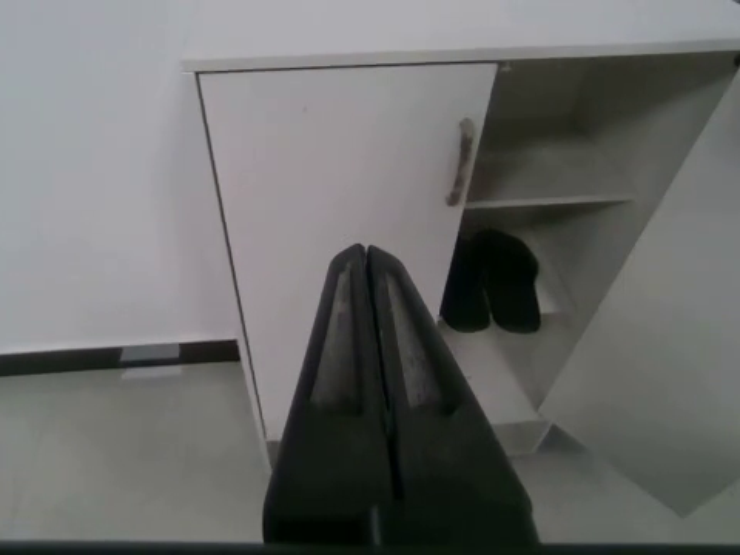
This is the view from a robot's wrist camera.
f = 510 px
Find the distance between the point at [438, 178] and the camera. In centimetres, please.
48.3

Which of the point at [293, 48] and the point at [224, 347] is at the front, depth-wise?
point at [293, 48]

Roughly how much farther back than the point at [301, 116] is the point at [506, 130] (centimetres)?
32.3

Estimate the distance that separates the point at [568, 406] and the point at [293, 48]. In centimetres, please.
68.3

